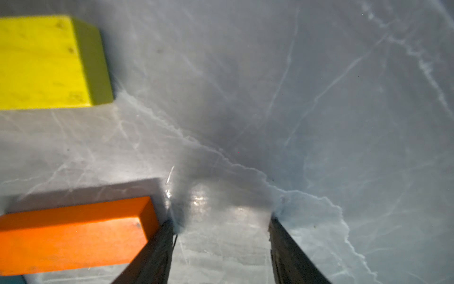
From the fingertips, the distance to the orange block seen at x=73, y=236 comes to 79 millimeters.
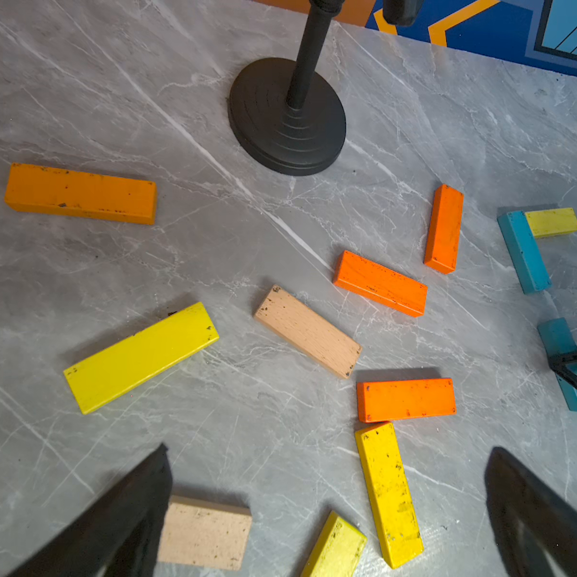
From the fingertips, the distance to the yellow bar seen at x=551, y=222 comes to 424 millimeters.
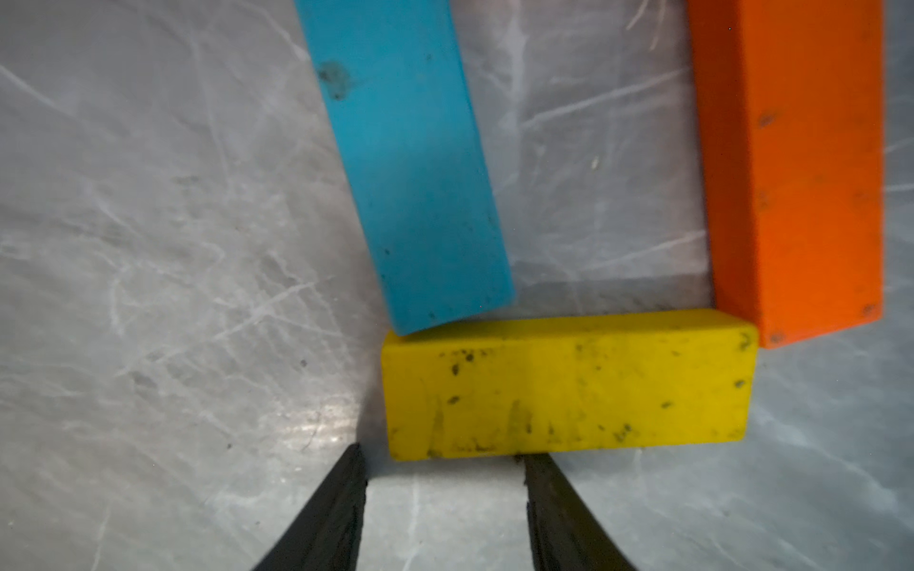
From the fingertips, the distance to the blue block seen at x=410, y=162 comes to 79 millimeters.
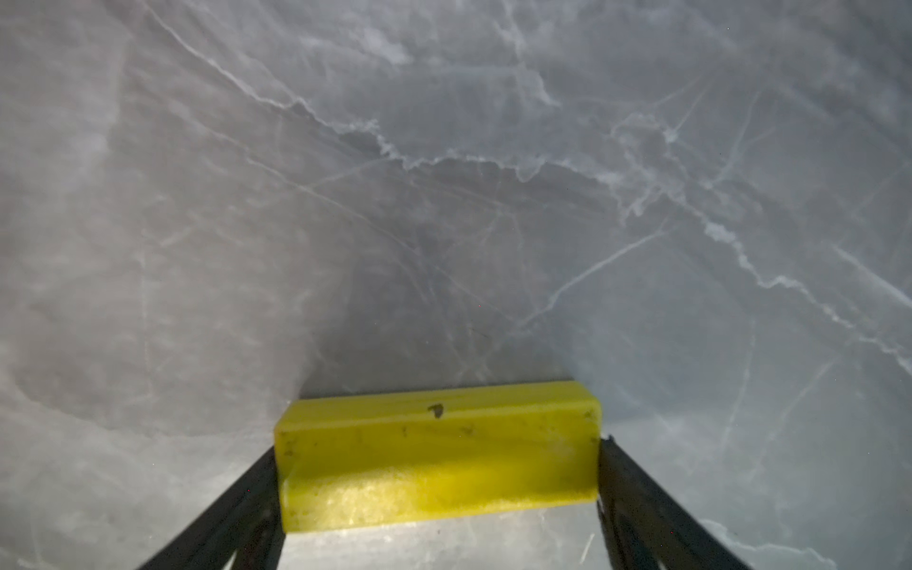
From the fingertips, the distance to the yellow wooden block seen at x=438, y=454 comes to 13 millimeters.
